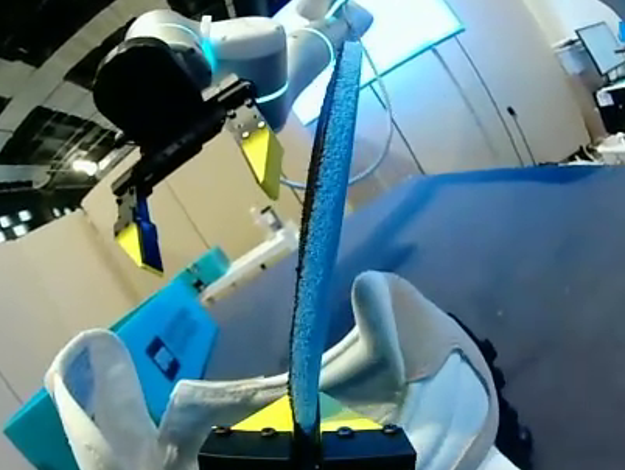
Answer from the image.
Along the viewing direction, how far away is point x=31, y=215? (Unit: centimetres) ~461.1cm.
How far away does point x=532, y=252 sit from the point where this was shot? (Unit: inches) ~10.6in.
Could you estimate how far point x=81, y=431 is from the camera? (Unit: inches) ~2.6in.
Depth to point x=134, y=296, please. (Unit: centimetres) ~239.1cm.
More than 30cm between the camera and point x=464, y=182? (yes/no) Yes.
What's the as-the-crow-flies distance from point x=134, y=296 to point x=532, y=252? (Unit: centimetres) ~274.6cm.
